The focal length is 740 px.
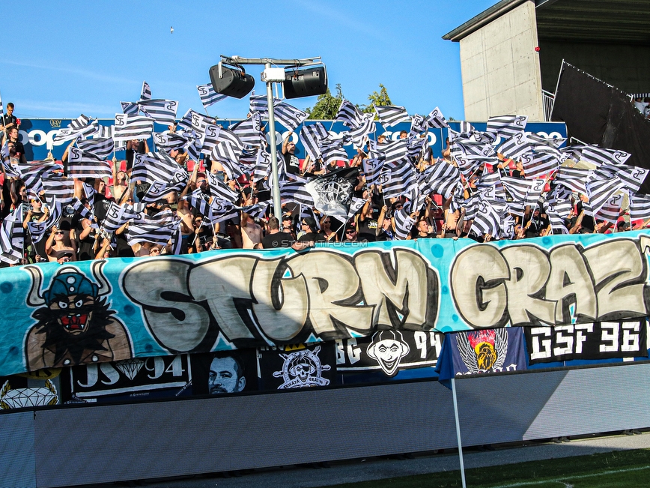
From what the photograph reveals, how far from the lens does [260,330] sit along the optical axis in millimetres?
11057

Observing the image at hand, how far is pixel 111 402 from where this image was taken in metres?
9.97

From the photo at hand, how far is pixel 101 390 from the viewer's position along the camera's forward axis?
34.3 feet

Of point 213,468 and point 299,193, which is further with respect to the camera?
point 299,193

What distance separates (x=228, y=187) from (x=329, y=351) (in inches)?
140

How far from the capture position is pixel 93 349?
1042 cm

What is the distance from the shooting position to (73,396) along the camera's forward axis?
10.3m

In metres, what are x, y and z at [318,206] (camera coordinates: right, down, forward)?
(-0.12, -0.68, 13.49)

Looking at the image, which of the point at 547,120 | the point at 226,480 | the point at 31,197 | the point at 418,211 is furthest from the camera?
the point at 547,120

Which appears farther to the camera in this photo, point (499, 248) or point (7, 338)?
point (499, 248)

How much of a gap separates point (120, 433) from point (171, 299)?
6.66 feet

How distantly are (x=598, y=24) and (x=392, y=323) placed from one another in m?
19.3

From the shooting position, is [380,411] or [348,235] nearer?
[380,411]

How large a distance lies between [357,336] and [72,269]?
435cm

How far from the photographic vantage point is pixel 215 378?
10.8m

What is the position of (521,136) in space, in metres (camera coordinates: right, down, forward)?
(4.37, -2.40, 16.50)

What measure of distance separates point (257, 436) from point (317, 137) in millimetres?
6789

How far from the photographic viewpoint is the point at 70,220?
11874 mm

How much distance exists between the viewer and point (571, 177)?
51.3 feet

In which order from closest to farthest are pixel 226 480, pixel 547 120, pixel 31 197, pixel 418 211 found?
pixel 226 480 → pixel 31 197 → pixel 418 211 → pixel 547 120

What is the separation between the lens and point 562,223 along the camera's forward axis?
14818 millimetres

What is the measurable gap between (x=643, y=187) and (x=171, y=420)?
13.3 meters

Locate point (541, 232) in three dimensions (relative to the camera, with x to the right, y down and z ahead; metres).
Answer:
(4.42, -0.23, 15.13)
